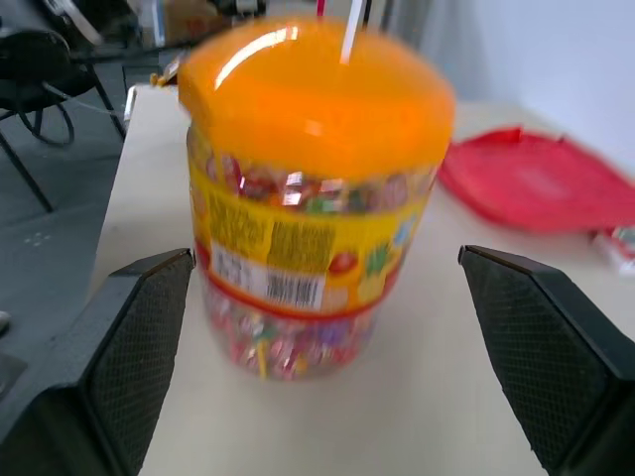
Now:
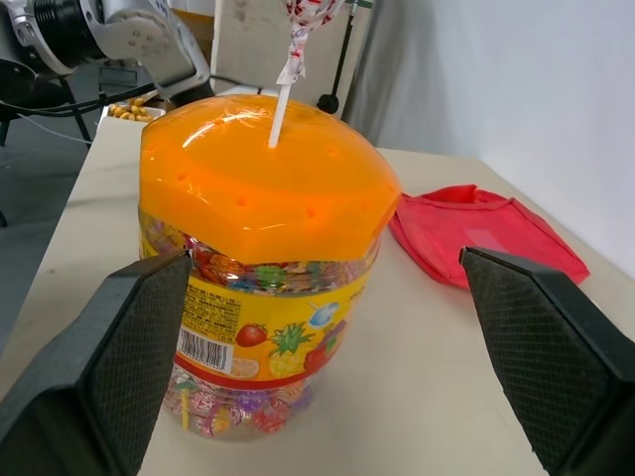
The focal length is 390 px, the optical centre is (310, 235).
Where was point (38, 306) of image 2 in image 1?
[107, 262]
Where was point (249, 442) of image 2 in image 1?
[322, 377]
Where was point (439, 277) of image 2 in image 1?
[492, 218]
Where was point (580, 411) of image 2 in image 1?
on the gripper
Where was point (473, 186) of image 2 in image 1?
[520, 128]
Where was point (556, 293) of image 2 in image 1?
on the gripper
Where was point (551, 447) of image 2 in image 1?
on the gripper
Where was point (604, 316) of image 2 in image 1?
on the gripper
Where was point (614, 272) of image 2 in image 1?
out of view
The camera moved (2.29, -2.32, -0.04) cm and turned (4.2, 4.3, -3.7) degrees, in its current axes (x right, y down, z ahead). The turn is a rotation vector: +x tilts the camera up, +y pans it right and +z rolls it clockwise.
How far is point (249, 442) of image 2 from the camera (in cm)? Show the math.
Match in image 1: (322, 377)
Lens distortion: small
Corrected for the turn = (322, 377) rotated by (-4.2, -4.3, 3.7) degrees = (282, 410)
Disparity in x = 282 - 249 = 33 px
Pixels from centre = 282 - 310 = -28 px
Depth = (focal length * move right - pixels from centre * move ahead) / disparity = (390 * 2.29 - (-28) * (-0.04)) / 33 = (893.1 - 1.12) / 33 = 891.98 / 33 = 27.0 cm
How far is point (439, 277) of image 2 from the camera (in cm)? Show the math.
Match in image 1: (492, 218)
Lens distortion: small
Corrected for the turn = (492, 218) rotated by (-4.2, -4.3, 3.7) degrees = (457, 257)
Disparity in y = 257 - 277 = -20 px
Pixels from centre = 257 - 235 = 22 px
Depth = (focal length * move down - pixels from centre * move ahead) / disparity = (390 * (-2.32) - 22 * (-0.04)) / (-20) = (-904.8 - (-0.88)) / (-20) = -903.92 / (-20) = 45.2 cm
